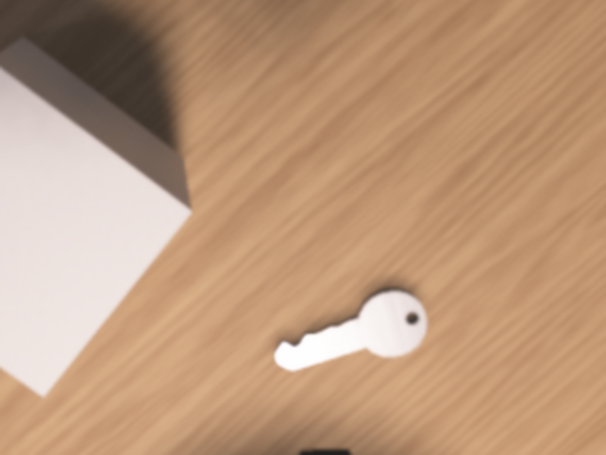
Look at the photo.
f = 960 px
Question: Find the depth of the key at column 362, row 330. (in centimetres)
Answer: 26.7 centimetres or so.

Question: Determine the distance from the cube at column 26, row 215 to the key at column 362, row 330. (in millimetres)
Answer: Looks like 106 millimetres.

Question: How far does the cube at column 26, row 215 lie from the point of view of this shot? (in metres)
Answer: The camera is 0.196 metres from the cube at column 26, row 215.

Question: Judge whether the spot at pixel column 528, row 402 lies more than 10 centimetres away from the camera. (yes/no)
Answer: Yes.

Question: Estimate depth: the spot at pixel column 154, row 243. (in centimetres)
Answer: Close to 20.2 centimetres.

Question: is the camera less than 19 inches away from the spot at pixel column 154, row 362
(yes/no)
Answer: Yes.

